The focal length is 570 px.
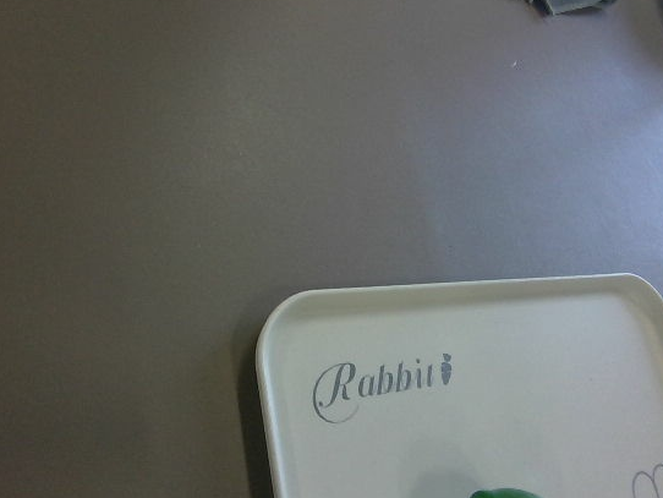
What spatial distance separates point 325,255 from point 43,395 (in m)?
0.150

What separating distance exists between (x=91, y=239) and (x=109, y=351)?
0.168ft

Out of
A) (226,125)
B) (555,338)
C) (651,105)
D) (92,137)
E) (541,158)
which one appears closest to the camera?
(92,137)

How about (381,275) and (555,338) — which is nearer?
(381,275)

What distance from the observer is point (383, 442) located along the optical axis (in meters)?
0.279

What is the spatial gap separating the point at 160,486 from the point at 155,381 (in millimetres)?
42

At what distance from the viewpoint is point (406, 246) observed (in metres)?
0.332

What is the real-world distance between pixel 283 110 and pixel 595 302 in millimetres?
243

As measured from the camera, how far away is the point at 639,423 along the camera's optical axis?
36.7 cm

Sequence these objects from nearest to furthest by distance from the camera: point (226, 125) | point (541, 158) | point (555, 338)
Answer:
point (226, 125) → point (555, 338) → point (541, 158)

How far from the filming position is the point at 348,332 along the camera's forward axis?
0.292 meters

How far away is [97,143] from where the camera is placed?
0.876 feet

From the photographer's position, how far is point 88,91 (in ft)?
0.901

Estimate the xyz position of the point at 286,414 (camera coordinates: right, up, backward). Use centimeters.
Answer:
(-2.1, -7.6, -26.2)

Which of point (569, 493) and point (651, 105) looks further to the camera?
point (651, 105)

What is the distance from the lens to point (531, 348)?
1.140 feet

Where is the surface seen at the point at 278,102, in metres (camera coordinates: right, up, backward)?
(-0.031, 0.085, -0.327)

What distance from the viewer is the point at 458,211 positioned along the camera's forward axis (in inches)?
14.28

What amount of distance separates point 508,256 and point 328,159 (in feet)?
0.437

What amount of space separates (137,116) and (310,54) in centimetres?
12.2

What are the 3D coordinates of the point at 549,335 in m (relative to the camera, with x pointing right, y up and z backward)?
(0.135, -0.054, -0.358)

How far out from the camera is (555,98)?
45.9 centimetres

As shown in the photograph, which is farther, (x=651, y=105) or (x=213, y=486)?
(x=651, y=105)
